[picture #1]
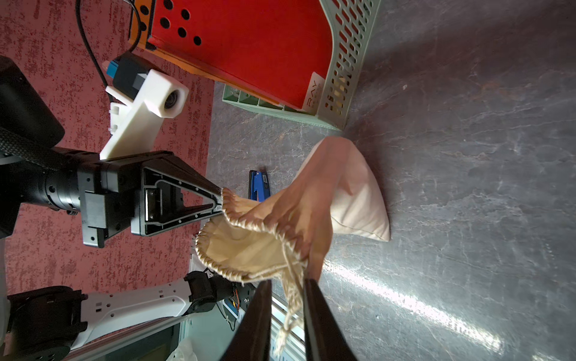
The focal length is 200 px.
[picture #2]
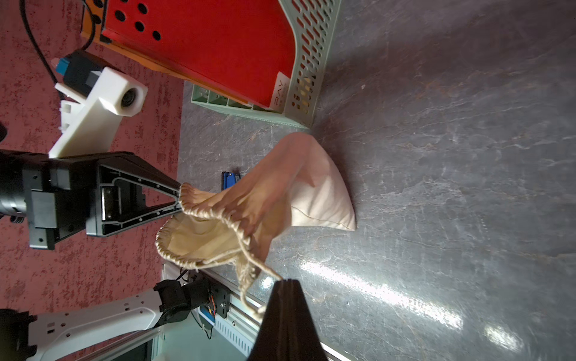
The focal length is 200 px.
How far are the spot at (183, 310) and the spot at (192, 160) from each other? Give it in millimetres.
about 412 mm

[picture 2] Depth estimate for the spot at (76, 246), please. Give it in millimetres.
about 590 mm

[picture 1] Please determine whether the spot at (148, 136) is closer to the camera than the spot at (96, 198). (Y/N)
N

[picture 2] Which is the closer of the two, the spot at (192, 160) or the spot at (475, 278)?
the spot at (475, 278)

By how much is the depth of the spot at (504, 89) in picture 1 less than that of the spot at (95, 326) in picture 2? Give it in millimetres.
114 mm

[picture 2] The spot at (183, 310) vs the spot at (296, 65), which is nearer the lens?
the spot at (296, 65)

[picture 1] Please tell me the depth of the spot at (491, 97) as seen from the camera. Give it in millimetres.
about 252 mm

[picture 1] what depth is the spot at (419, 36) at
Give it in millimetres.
about 309 mm

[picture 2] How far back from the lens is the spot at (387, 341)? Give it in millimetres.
about 309 mm

